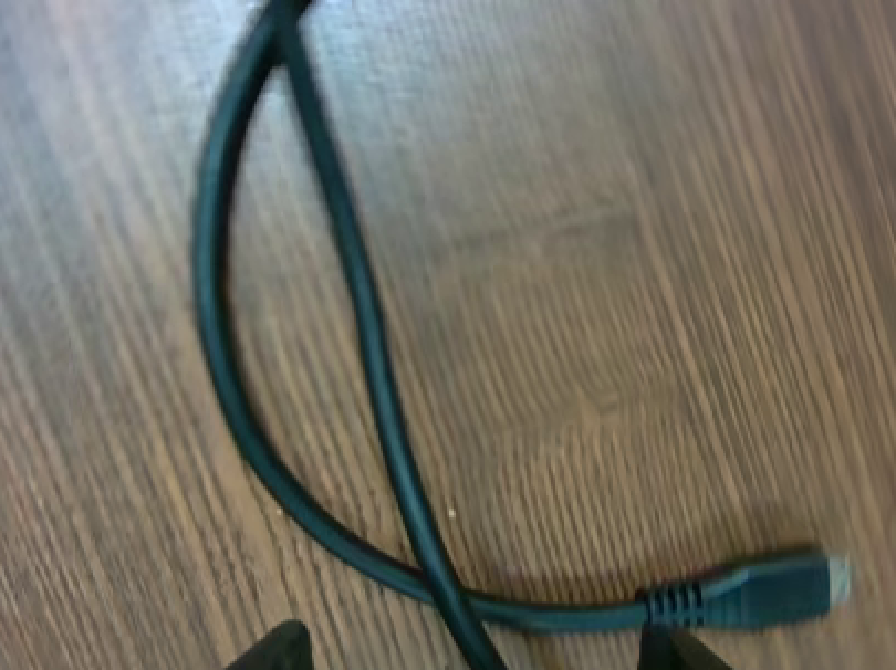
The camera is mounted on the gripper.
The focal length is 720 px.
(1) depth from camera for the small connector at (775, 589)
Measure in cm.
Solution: 15.1
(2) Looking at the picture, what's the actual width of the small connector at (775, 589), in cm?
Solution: 1.5
